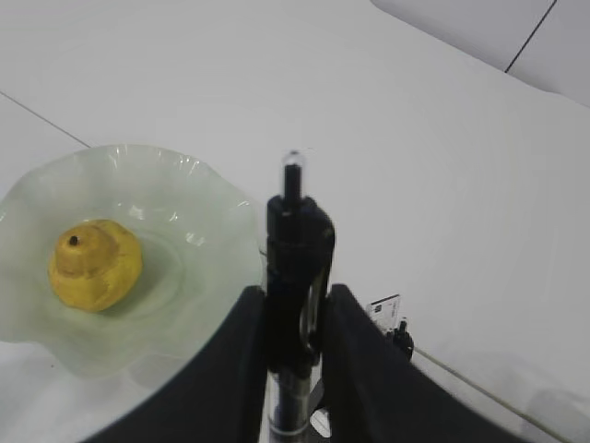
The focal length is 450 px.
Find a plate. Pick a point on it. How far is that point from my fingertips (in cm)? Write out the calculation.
Where the fingertips would meet: at (292, 298), depth ≈ 12.1 cm
Plate: at (191, 219), depth ≈ 44.6 cm
Forward = object depth - fingertip depth = 44.6 - 12.1 = 32.5 cm
Right of the fingertips ≈ -10.3 cm
Down from the fingertips ≈ -1.0 cm
Straight-line distance = sqrt(forward^2 + right^2 + down^2) = sqrt(32.5^2 + (-10.3)^2 + (-1.0)^2) = 34.1 cm
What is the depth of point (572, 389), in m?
0.440
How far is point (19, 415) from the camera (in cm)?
32.7
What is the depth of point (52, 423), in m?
0.328
